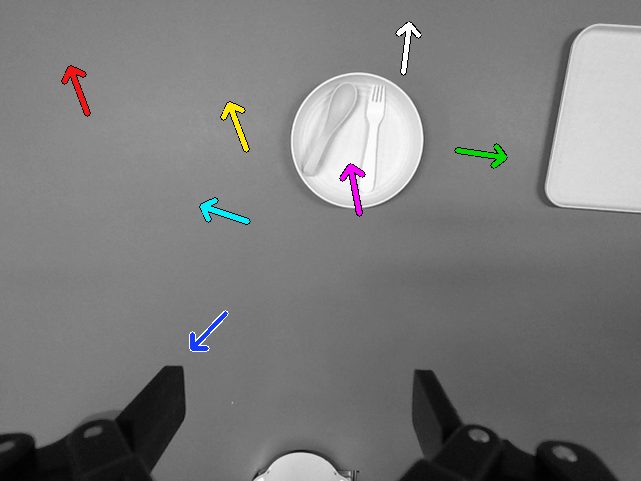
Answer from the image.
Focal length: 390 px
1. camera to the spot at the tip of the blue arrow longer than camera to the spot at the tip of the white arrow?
yes
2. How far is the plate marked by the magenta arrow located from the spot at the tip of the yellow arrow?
The actual distance between the plate marked by the magenta arrow and the spot at the tip of the yellow arrow is close to 211 mm.
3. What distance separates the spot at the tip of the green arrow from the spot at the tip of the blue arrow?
The spot at the tip of the blue arrow lies at a distance from the spot at the tip of the green arrow of about 614 mm.
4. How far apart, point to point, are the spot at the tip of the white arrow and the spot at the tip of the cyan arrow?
Measured point to point, the spot at the tip of the white arrow and the spot at the tip of the cyan arrow are 425 mm apart.
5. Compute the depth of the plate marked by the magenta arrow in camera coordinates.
The camera sees the plate marked by the magenta arrow at a depth of 615 mm.
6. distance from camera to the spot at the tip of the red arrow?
The spot at the tip of the red arrow is at a depth of 595 mm.
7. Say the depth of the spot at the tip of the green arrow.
The spot at the tip of the green arrow has a depth from the camera of 610 mm.
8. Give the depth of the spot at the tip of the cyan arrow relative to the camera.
Measured from the camera, the spot at the tip of the cyan arrow is 635 mm away.
